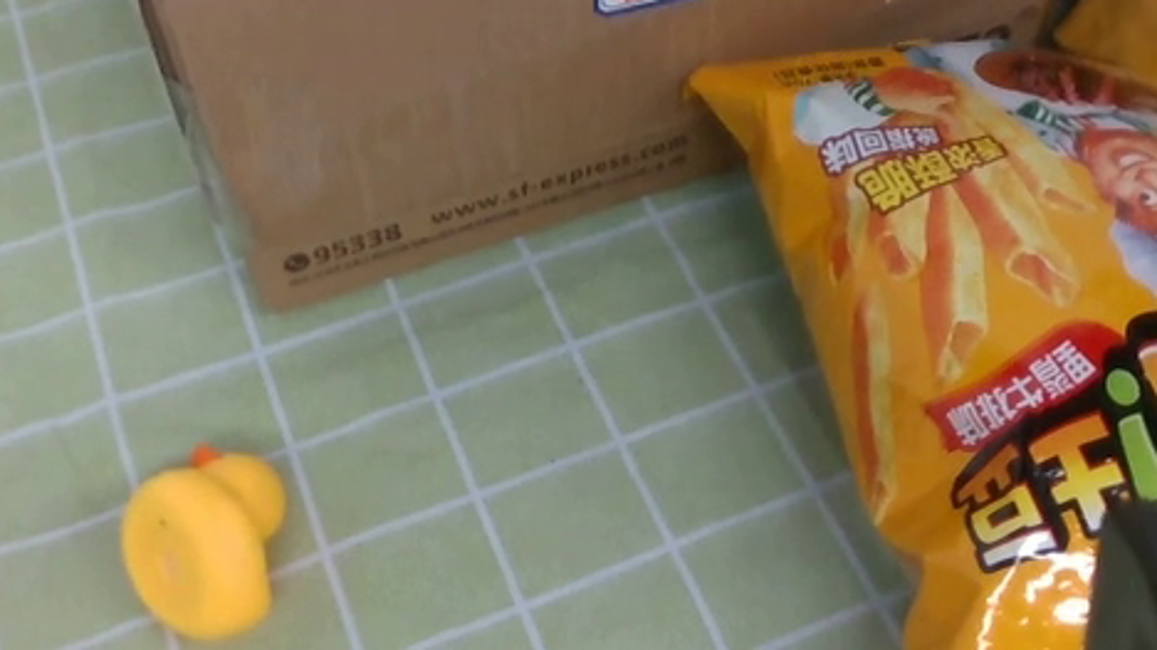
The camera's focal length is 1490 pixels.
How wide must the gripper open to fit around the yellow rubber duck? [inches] approx. 1.7 inches
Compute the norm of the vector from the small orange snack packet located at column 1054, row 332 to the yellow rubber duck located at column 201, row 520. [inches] approx. 9.4 inches
